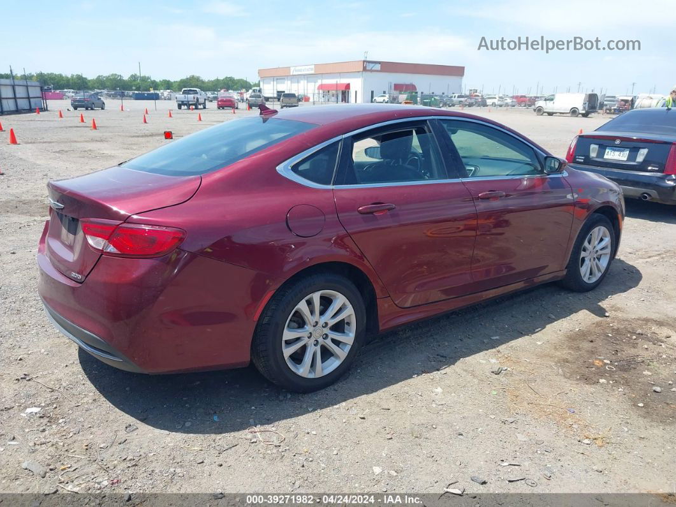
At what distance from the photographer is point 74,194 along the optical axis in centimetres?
313

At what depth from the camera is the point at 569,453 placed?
115 inches

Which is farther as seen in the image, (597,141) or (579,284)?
(597,141)

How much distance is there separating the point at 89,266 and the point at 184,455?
1.12 m

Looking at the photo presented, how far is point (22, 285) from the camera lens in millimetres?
5016

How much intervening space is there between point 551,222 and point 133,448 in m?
3.61

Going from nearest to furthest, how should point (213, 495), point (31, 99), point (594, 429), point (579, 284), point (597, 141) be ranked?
1. point (213, 495)
2. point (594, 429)
3. point (579, 284)
4. point (597, 141)
5. point (31, 99)

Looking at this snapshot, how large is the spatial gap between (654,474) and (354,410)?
1603 mm

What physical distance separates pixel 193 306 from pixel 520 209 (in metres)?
2.70

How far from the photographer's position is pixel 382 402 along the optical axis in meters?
3.36

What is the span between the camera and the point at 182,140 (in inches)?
164

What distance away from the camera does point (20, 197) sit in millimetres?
9094

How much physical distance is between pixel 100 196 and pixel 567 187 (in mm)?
3750

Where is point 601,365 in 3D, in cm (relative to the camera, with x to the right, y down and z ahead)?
(188, 80, 389)

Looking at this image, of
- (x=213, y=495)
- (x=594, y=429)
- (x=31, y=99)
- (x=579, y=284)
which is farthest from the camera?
(x=31, y=99)

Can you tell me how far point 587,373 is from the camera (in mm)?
3773

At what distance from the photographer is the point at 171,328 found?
2875 mm

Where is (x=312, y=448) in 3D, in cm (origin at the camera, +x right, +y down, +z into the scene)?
(-14, 105, 293)

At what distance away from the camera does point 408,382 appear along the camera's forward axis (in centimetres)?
359

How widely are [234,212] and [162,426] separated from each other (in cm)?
128

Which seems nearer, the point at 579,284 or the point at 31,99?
the point at 579,284

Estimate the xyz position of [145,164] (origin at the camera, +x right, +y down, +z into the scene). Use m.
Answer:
(-1.30, -0.60, 3.69)

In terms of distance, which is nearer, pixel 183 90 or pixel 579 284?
pixel 579 284
